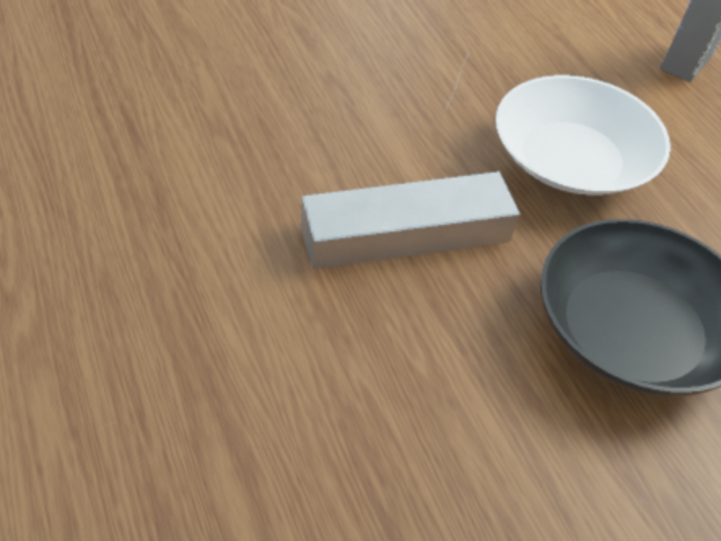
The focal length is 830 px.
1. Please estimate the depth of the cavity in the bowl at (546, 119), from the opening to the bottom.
1.9 cm
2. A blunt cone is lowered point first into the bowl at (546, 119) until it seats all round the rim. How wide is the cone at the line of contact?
9.1 cm
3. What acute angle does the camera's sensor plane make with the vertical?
50°
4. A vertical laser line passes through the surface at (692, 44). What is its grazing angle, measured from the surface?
0°
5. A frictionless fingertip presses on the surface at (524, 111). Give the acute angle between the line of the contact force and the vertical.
44°
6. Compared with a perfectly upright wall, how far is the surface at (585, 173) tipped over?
90°
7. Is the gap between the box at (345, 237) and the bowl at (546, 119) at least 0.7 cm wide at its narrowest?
yep
